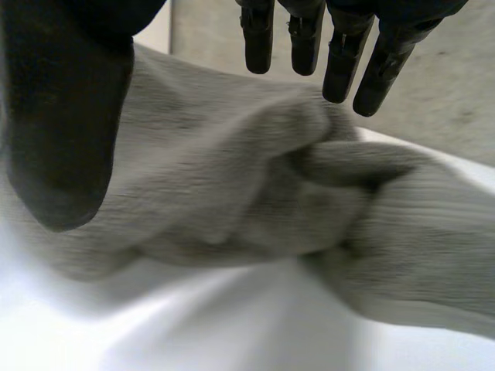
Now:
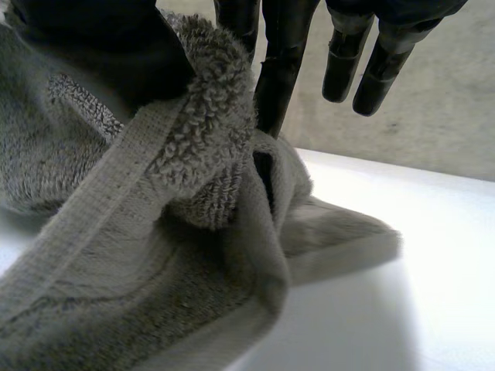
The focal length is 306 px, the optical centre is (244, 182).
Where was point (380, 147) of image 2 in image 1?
[446, 136]
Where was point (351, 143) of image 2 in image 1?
[414, 127]
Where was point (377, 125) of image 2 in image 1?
[447, 112]
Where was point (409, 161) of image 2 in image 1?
[476, 156]
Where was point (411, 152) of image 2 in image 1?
[481, 146]
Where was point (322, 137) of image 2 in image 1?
[382, 117]
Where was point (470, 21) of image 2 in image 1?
out of view
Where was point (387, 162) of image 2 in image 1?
[450, 153]
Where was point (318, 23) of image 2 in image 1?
out of view
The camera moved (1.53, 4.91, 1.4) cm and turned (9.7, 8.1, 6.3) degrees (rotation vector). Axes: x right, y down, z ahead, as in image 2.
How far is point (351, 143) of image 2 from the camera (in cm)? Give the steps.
In image 1: (414, 127)
Lens distortion: small
With the camera's turn undone = (414, 127) rotated by (-9.7, -8.1, -6.3) degrees = (355, 167)
Disparity in y = 167 - 143 = 24 px
Pixels from centre = 167 - 182 = -15 px
Depth = (focal length * move down - pixels from centre * move ahead) / disparity = (306 * 4.91 - (-15) * 1.4) / 24 = (1502.46 - (-21)) / 24 = 1523.46 / 24 = 63.5 cm
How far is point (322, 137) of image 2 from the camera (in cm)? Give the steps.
In image 1: (382, 117)
Lens distortion: small
With the camera's turn undone = (382, 117) rotated by (-9.7, -8.1, -6.3) degrees = (326, 160)
Disparity in y = 160 - 137 = 23 px
Pixels from centre = 160 - 182 = -22 px
Depth = (focal length * move down - pixels from centre * move ahead) / disparity = (306 * 4.91 - (-22) * 1.4) / 23 = (1502.46 - (-30.8)) / 23 = 1533.26 / 23 = 66.7 cm
